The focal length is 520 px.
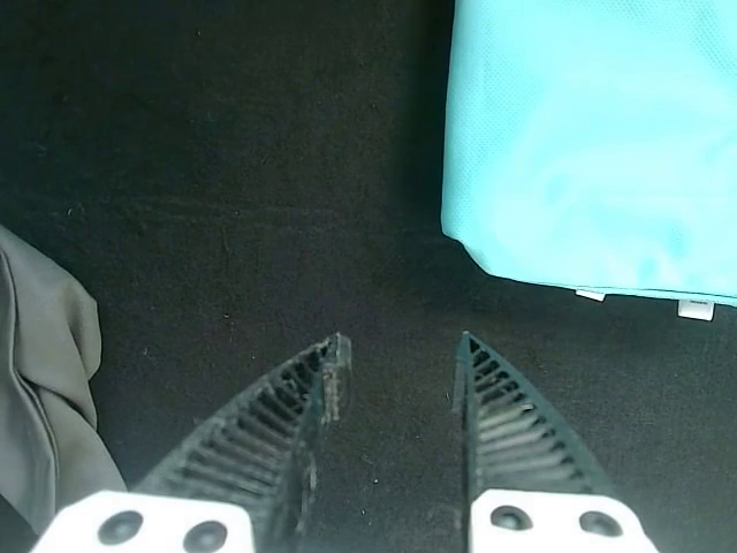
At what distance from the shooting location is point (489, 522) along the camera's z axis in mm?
74

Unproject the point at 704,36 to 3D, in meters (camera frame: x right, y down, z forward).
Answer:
(0.145, -0.099, 0.222)

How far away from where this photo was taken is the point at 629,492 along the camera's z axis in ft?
0.875

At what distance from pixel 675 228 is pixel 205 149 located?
21.6 centimetres

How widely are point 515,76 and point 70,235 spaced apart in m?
0.219

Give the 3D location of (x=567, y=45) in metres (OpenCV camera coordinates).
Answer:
(0.087, -0.095, 0.223)

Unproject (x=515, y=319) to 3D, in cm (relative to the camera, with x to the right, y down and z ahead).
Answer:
(7.7, 2.5, 26.3)

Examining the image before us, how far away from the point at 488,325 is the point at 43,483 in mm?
223

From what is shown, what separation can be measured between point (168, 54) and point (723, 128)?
0.832ft

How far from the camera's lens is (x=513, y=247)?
221mm

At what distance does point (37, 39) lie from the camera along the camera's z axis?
0.826ft

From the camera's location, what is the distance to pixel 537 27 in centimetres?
22.3

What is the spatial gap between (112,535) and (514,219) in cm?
18.7

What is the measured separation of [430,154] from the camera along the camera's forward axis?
0.259m

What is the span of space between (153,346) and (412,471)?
14.3 cm

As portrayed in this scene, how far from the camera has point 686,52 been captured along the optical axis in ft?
0.731

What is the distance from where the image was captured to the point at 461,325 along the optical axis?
0.862 feet

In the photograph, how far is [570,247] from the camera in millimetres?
223
